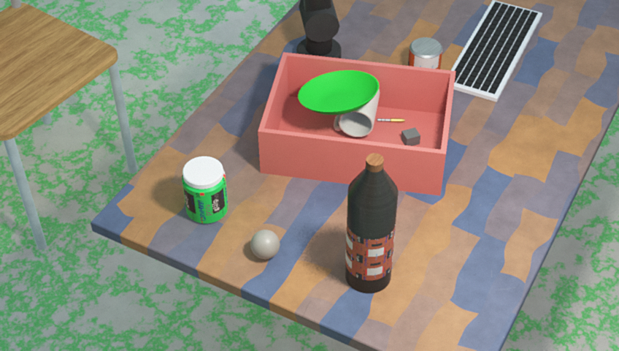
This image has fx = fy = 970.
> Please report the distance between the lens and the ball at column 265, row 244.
6.1 feet
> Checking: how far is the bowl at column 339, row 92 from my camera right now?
6.9 feet
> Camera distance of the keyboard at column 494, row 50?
7.6 feet
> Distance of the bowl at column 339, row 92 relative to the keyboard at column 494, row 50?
1.5 feet
